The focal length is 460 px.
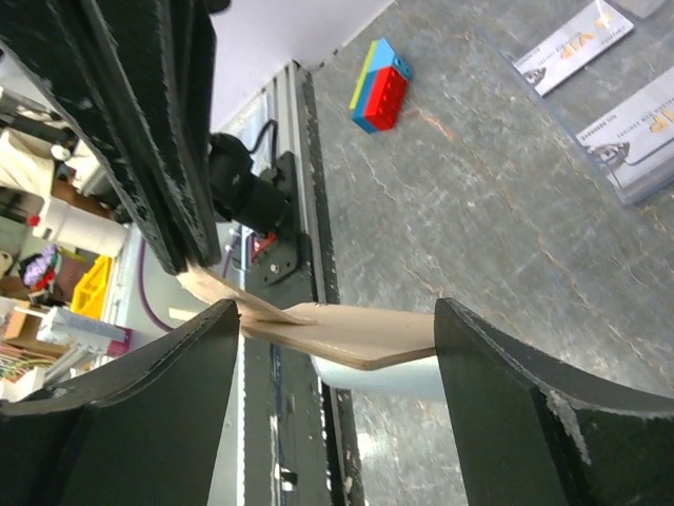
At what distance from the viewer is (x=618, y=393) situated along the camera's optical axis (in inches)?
2.83

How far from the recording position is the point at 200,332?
0.357 ft

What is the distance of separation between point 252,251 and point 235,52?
0.359 metres

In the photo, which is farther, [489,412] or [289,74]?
[289,74]

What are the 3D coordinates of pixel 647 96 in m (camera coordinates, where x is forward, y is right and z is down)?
(0.302, 0.208, -0.105)

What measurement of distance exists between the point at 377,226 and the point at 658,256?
0.250 m

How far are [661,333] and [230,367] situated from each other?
0.861ft

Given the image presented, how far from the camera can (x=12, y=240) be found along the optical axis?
12.694 feet

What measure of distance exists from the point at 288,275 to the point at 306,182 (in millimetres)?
133

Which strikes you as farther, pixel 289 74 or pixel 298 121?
pixel 289 74

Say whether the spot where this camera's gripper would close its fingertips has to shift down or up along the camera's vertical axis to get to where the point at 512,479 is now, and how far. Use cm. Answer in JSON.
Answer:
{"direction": "down", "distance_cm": 2.4}

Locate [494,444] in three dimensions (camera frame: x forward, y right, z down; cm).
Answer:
(9.1, 3.2, 3.9)

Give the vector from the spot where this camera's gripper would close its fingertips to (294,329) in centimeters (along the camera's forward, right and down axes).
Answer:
(-0.3, -1.4, 0.7)

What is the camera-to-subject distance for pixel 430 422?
0.350 metres

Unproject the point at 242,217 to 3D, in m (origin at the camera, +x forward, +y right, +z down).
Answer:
(0.549, -0.113, -0.042)

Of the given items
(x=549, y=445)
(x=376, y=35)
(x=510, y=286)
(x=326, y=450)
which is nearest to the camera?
(x=549, y=445)

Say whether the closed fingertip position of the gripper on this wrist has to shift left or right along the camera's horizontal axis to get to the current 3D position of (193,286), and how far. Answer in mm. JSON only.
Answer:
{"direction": "left", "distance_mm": 44}

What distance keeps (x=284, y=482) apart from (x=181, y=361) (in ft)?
1.253

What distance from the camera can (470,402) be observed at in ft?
0.356

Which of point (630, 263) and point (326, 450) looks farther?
point (326, 450)

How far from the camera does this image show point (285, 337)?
0.463 feet

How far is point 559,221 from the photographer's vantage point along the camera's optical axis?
0.338m

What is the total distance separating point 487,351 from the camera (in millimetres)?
96

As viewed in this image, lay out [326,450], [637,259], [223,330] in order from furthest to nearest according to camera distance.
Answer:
[326,450] → [637,259] → [223,330]

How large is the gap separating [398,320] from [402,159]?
34.4cm

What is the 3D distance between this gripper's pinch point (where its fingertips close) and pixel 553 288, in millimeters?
233

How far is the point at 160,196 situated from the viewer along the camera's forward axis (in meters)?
0.115
